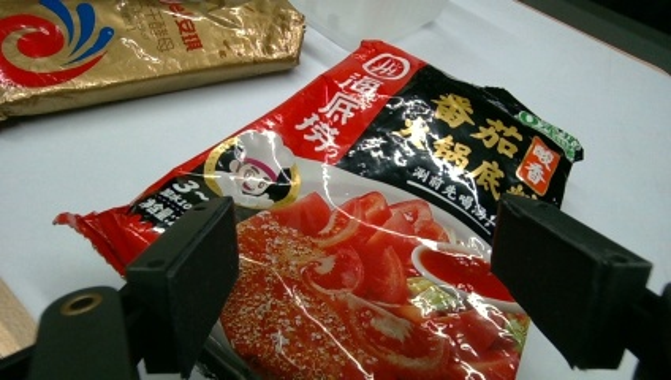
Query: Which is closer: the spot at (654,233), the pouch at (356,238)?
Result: pouch at (356,238)
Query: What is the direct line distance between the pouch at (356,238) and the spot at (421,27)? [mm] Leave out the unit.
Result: 254
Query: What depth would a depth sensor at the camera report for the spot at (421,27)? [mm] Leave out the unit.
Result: 314
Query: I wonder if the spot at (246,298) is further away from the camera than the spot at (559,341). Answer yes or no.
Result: yes
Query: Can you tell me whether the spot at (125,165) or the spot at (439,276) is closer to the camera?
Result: spot at (439,276)
